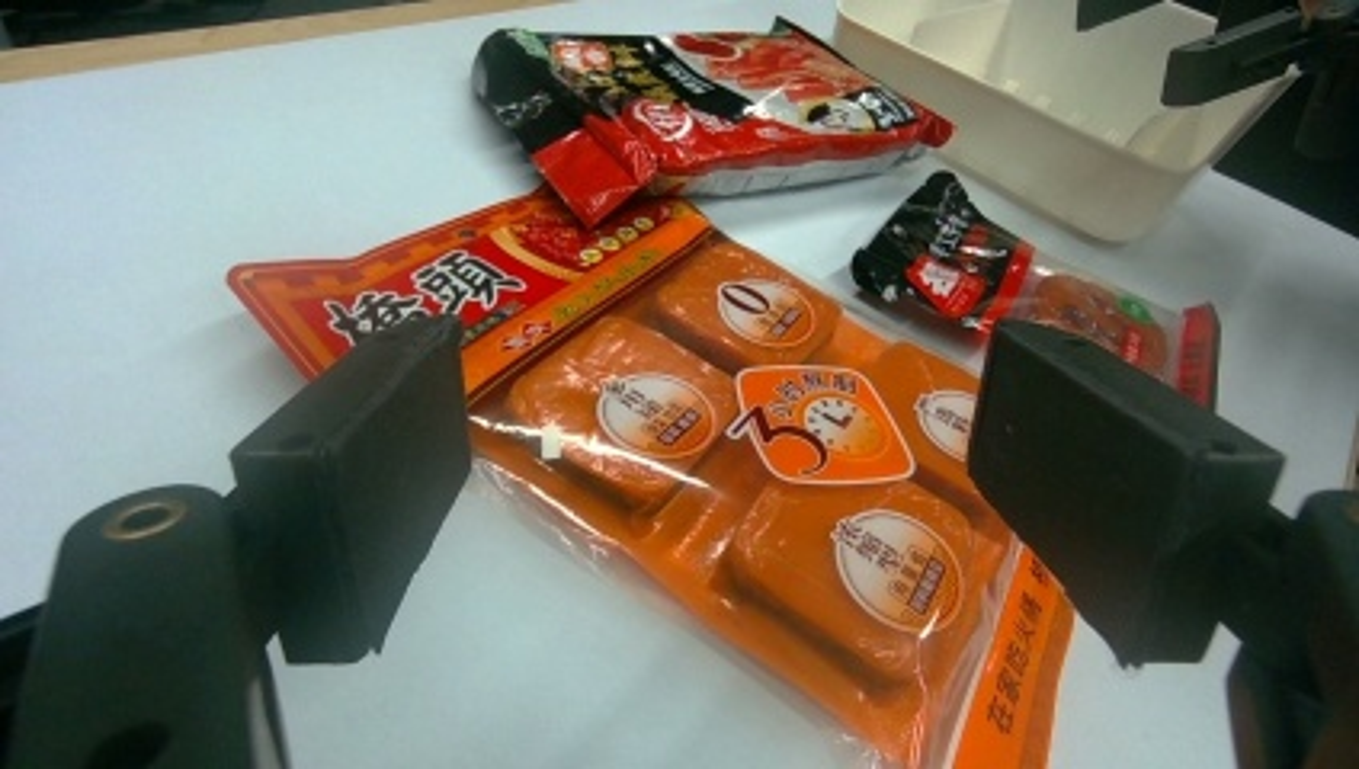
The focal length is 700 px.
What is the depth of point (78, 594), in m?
0.06
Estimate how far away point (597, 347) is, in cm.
22.6
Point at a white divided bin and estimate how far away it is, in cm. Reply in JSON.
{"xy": [1040, 155], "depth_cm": 37.5}
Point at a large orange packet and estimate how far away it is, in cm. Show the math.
Pixel: (729, 440)
Edge pixels: (545, 294), (1058, 672)
Size in pixels = sqrt((1058 - 545)^2 + (672 - 294)^2) = 637 px
Physical size: about 19.8 cm
Distance = focal length * physical size / size in pixels = 700 * 19.8 / 637 = 21.8 cm
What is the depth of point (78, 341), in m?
0.21
